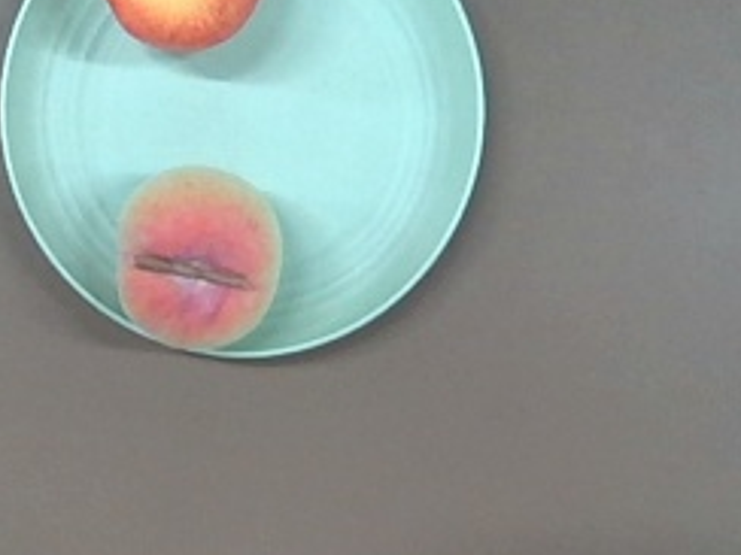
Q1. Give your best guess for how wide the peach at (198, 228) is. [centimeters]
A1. It's about 7.1 centimeters across.

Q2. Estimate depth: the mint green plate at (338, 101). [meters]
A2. Around 0.565 meters.

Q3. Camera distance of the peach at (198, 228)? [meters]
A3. It's 0.515 meters away.

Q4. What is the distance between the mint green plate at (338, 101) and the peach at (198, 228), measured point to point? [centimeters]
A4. I get 10.6 centimeters.

